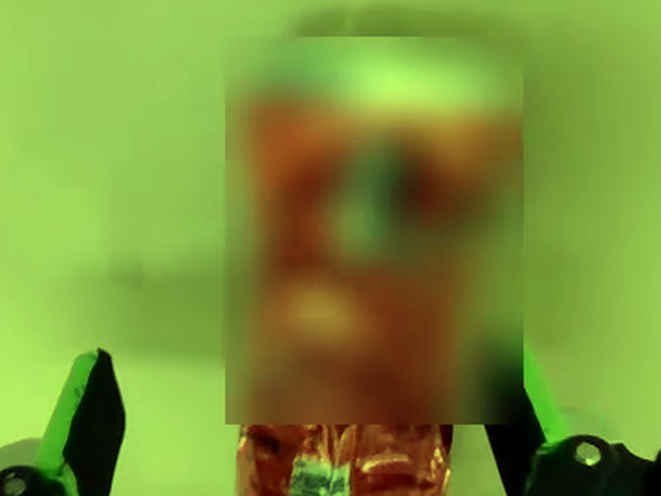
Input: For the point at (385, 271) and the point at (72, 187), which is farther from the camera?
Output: The point at (72, 187).
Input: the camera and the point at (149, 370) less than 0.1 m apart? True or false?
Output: False.
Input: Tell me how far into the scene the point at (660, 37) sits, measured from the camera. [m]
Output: 0.137 m.
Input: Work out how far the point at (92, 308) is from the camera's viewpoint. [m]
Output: 0.169 m.
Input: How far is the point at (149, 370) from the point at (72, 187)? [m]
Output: 0.055 m.
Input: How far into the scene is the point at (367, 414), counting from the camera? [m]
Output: 0.123 m.
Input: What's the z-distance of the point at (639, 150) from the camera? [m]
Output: 0.148 m.
